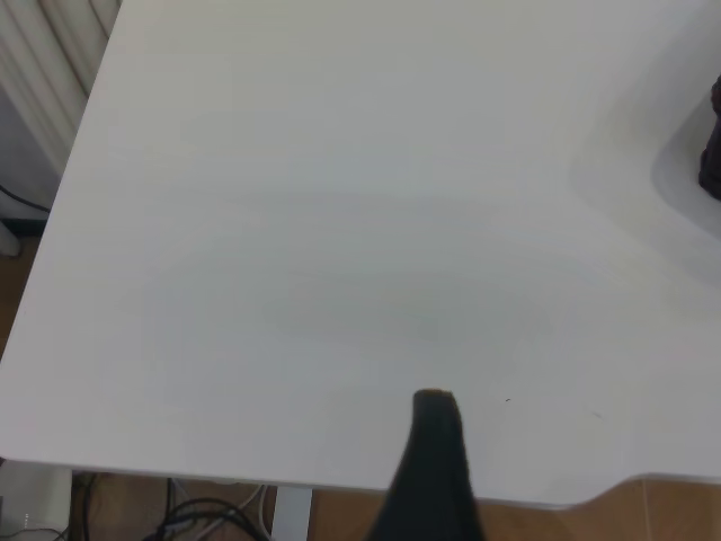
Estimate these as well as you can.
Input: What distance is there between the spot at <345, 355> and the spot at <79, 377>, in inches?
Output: approximately 7.1 in
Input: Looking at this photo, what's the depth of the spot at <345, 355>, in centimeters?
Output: approximately 47.7 cm
